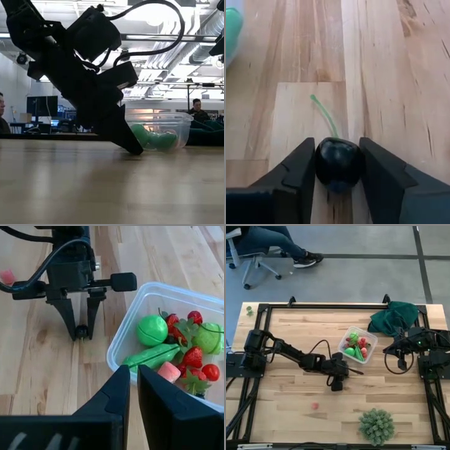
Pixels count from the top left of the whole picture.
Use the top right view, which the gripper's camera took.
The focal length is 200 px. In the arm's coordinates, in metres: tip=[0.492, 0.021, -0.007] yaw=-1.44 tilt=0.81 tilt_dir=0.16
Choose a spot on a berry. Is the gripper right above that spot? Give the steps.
Berry: at (338, 163)
Spot straight below the gripper: (340, 148)
Error right in the image ≈ -0.003 m
Error up in the image ≈ -0.012 m
Image right, in the arm's axes = (cos(yaw), sin(yaw)) = (cos(-1.44), sin(-1.44)) = (0.130, -0.991)
Image up, in the arm's axes = (-sin(yaw), cos(yaw)) = (0.991, 0.130)
Move = error right * image right + error up * image up = -0.003 * (0.130, -0.991) + (-0.012) * (0.991, 0.130) = (-0.012, 0.001) m
Target = tip + move = (0.492, 0.021) + (-0.012, 0.001) = (0.480, 0.022) m
Distance to move = sqrt((-0.012)^2 + 0.001^2) = 0.012 m
Lined up (within 0.02 m)? 0.012 < 0.02, so yes
